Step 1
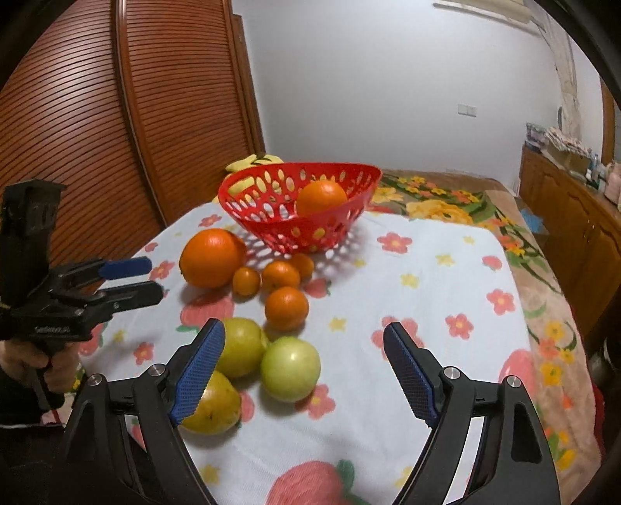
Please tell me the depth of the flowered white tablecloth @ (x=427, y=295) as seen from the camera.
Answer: Approximately 25.6 cm
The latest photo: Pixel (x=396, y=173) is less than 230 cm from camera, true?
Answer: Yes
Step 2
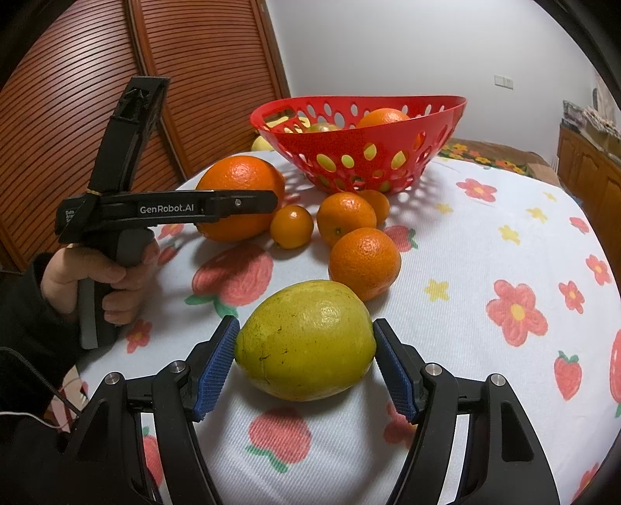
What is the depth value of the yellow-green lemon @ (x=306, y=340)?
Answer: Approximately 8.9 cm
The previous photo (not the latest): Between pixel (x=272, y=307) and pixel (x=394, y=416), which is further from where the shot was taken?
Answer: Pixel (x=272, y=307)
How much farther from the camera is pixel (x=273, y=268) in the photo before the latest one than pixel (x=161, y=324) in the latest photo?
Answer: 9.8 cm
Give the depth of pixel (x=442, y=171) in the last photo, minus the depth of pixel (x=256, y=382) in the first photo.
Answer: 6.2 cm
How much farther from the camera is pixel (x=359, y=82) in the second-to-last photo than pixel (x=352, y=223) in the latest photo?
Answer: 141.2 cm
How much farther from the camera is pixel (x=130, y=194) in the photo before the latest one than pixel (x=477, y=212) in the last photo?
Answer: 52.0 cm
